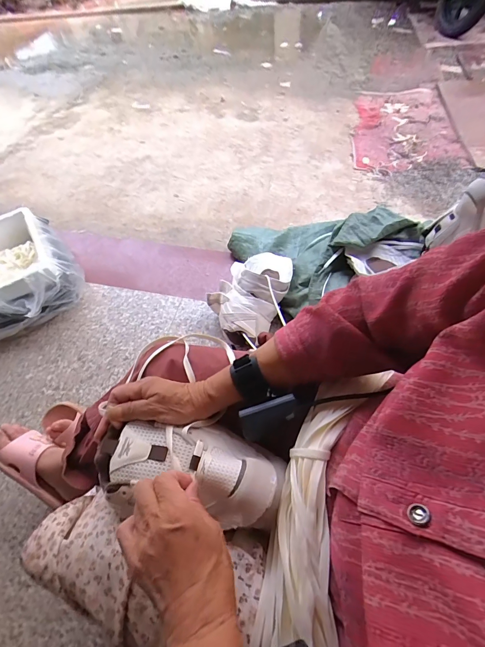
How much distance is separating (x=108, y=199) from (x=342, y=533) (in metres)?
1.582

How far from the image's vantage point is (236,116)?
2.107 metres

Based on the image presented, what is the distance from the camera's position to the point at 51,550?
35.3 centimetres

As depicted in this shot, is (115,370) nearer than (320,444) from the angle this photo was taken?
No

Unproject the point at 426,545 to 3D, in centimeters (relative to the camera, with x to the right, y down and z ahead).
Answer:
(10.8, 13.0, 18.8)

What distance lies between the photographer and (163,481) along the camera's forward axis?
0.990ft

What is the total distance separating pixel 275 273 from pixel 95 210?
92.5 cm

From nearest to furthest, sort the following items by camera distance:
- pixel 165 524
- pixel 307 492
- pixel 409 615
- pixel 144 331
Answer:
pixel 409 615, pixel 165 524, pixel 307 492, pixel 144 331

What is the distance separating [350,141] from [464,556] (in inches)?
83.96

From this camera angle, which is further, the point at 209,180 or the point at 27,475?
the point at 209,180

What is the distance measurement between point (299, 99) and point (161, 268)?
75.00 inches

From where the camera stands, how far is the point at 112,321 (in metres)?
1.021

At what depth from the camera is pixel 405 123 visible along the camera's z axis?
1.956m

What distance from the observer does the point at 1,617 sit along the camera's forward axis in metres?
0.650

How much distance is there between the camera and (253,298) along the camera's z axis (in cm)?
87.1

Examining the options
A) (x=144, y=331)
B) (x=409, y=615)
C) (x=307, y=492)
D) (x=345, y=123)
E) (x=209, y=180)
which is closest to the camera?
(x=409, y=615)

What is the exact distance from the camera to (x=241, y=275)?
0.923 meters

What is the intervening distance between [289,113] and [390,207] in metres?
1.189

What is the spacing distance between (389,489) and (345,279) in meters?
0.722

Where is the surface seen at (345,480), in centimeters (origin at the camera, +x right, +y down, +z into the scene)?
(8.8, 13.3, 27.4)

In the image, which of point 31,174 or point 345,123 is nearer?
point 31,174

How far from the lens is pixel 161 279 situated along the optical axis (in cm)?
111.0

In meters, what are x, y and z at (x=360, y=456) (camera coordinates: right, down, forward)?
(0.103, 0.117, 0.282)
